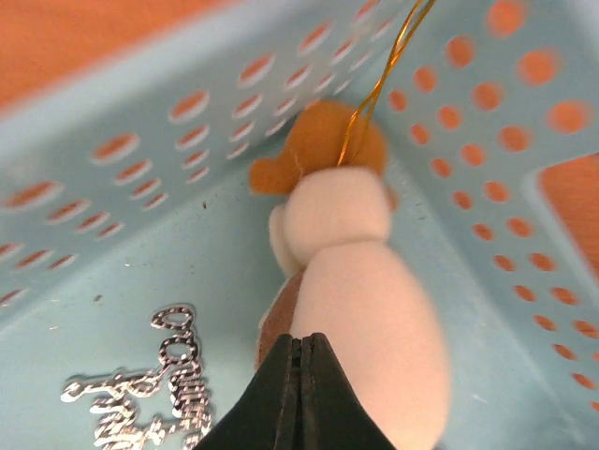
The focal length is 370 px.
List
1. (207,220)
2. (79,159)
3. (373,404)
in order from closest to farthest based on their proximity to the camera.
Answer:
(79,159) < (373,404) < (207,220)

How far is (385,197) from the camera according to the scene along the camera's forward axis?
133 mm

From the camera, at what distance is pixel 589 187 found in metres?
0.101

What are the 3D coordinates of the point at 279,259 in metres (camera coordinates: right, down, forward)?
(-0.007, 0.013, 0.130)

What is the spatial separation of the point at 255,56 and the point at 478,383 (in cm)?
15.7

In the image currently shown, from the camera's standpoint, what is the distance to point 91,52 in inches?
4.98

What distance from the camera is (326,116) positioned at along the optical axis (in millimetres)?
128

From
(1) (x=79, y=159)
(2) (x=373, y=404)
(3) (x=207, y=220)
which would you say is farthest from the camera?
(3) (x=207, y=220)

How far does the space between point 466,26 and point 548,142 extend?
0.126 ft

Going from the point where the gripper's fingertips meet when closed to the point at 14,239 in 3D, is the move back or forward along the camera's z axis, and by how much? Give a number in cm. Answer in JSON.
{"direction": "back", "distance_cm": 2.8}

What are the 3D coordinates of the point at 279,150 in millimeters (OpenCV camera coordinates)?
(-7, -27, 139)

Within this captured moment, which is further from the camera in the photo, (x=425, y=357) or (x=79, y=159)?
(x=425, y=357)

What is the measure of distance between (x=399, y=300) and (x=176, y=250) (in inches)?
3.02

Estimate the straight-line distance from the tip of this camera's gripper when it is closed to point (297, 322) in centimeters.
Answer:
1.3

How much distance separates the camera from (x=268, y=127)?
11.5cm

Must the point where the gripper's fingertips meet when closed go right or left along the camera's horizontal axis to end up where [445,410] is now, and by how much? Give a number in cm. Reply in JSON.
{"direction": "right", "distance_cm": 4.4}

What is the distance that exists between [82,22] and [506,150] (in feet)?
0.484

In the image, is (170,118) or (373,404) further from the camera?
(373,404)

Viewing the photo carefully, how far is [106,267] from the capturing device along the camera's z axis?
121 mm

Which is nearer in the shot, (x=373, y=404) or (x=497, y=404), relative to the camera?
(x=373, y=404)

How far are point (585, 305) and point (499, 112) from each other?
7.3 cm

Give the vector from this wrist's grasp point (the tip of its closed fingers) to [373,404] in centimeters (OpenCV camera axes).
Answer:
(2.0, 2.0, 0.9)

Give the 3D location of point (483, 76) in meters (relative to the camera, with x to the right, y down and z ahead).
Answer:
(0.052, -0.041, 0.101)

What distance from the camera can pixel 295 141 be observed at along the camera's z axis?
12.8cm

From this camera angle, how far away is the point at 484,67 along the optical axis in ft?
0.328

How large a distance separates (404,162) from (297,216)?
54 mm

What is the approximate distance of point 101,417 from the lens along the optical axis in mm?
117
